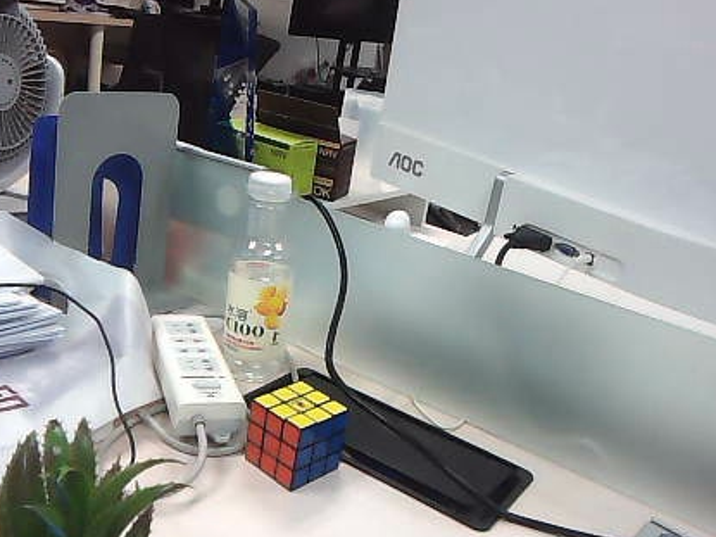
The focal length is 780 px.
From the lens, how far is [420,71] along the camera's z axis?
37.88 inches

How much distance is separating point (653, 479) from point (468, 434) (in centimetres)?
16.9

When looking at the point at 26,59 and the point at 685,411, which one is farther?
the point at 26,59

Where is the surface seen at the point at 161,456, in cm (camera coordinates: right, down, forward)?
(-15.9, 15.2, 63.0)

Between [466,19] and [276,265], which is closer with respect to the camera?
[276,265]

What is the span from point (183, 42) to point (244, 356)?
6.911ft

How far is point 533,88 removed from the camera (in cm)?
84.1

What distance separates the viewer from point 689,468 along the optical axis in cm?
65.3

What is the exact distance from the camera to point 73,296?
72.9cm

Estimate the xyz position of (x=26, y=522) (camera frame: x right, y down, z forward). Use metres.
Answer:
(-0.103, 0.079, 0.245)

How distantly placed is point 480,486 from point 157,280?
0.479m

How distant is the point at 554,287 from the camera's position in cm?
69.1

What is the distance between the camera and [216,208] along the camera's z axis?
88.5 centimetres

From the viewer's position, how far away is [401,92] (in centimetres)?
99.6

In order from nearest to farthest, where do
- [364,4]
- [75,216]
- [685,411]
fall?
1. [685,411]
2. [75,216]
3. [364,4]

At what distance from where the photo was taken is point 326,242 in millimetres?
803

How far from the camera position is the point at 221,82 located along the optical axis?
1013 millimetres

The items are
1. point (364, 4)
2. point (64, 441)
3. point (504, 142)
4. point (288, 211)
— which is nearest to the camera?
point (64, 441)

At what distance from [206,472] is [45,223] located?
345mm

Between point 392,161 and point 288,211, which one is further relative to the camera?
point 392,161

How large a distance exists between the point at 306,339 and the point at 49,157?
31.5 cm

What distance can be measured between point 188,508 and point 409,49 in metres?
0.622

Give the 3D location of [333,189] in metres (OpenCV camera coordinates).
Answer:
(-0.035, -0.115, 1.143)
